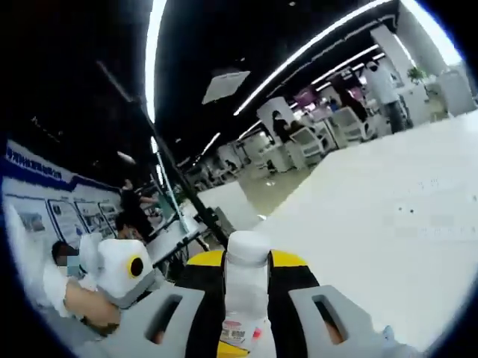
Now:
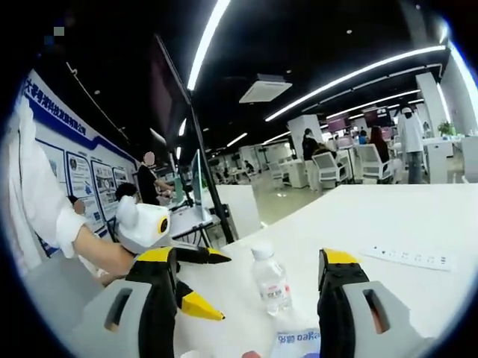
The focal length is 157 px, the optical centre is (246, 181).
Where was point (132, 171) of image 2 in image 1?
[118, 200]
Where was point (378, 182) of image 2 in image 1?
[363, 142]
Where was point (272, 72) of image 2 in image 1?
[225, 65]
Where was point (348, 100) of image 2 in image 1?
[310, 72]
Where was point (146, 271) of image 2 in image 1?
on the gripper
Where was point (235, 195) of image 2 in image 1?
[225, 195]
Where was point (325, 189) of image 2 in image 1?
[311, 164]
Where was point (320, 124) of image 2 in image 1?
[289, 104]
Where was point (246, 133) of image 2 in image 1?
[219, 133]
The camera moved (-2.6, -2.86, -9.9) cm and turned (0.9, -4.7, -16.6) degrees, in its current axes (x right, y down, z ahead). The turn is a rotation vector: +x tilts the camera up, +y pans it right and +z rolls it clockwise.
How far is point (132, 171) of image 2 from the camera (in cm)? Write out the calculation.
Match in image 1: (118, 200)
Lens distortion: too large to triangulate
Depth ≈ 374.2 cm
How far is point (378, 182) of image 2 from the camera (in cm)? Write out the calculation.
Match in image 1: (363, 142)
Lens distortion: too large to triangulate
Depth ≈ 184.8 cm
